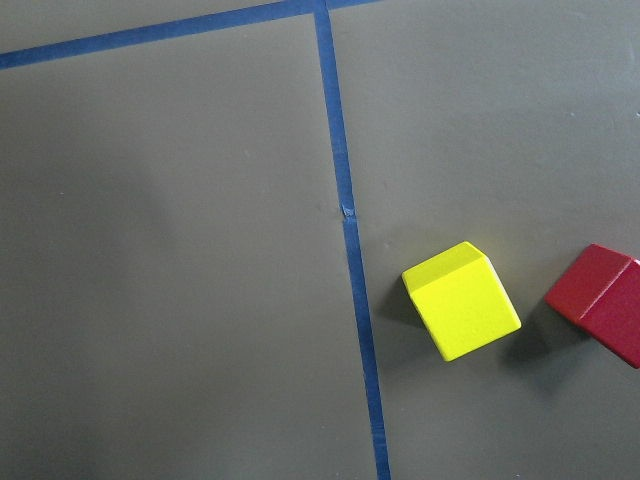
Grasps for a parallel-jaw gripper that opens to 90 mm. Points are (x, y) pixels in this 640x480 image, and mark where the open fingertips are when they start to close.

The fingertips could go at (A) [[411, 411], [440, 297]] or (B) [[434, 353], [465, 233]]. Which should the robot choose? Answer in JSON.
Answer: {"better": "B", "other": "finger_hits_object"}

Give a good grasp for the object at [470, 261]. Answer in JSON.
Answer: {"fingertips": [[403, 320], [508, 271]]}

